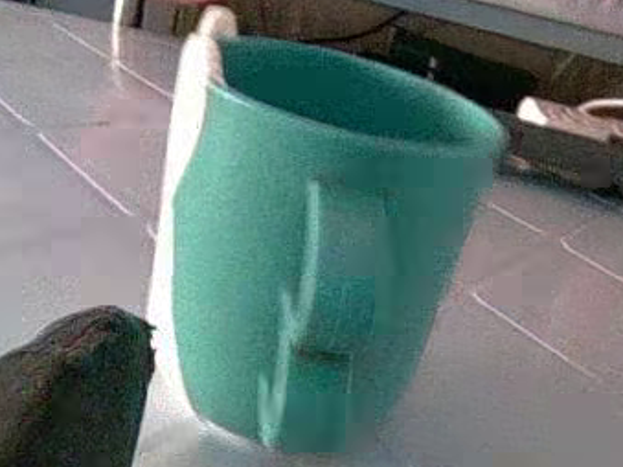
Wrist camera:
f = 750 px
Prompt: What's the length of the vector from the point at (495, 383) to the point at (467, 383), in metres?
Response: 0.012 m

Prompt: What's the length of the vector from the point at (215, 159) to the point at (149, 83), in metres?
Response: 0.343 m

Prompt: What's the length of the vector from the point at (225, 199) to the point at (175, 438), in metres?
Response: 0.069 m

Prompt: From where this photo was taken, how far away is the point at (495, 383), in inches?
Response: 10.0 in

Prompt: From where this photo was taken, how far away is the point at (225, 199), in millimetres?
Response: 165 mm

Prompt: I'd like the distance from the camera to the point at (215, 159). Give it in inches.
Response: 6.4 in

